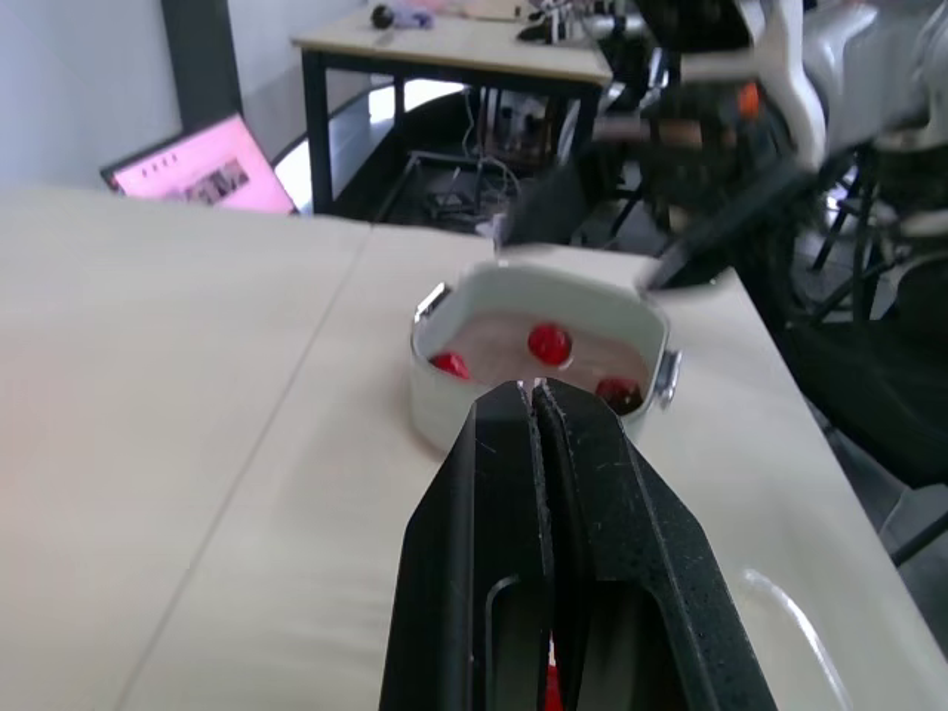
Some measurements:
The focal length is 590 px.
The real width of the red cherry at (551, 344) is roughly 29 mm.
